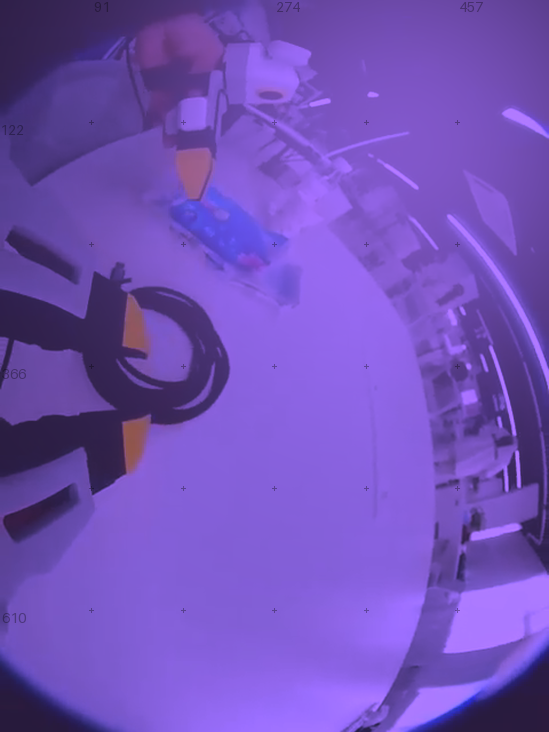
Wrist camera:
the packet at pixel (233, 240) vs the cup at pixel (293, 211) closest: packet
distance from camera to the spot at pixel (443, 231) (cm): 273
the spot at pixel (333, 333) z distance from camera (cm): 37
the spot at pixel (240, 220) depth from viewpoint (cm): 24
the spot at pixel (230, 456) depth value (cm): 18
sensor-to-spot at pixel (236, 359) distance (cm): 21
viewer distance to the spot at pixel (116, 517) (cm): 11
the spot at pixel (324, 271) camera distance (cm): 44
